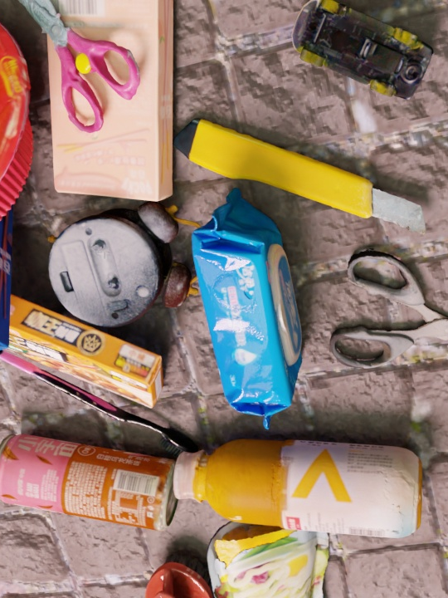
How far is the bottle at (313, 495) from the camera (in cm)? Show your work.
Endpoints: (173, 476), (422, 495)
Real span ≈ 19.3 cm
Span in the image = √((422 - 173)² + (495 - 476)²) = 250 px
Focal length ≈ 760 px
Distance = focal length × real span / span in the image = 760 × 19.3 / 250 = 58.7 cm
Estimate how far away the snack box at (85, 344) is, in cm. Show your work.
Endpoints: (9, 322), (162, 385)
Real span ≈ 12.6 cm
Span in the image = √((162 - 9)² + (385 - 322)²) = 165 px
Distance = focal length × real span / span in the image = 760 × 12.6 / 165 = 58.0 cm
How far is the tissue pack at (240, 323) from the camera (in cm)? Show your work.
Endpoints: (226, 197), (275, 414)
Real span ≈ 15.7 cm
Span in the image = √((275 - 226)² + (414 - 197)²) = 222 px
Distance = focal length × real span / span in the image = 760 × 15.7 / 222 = 53.7 cm
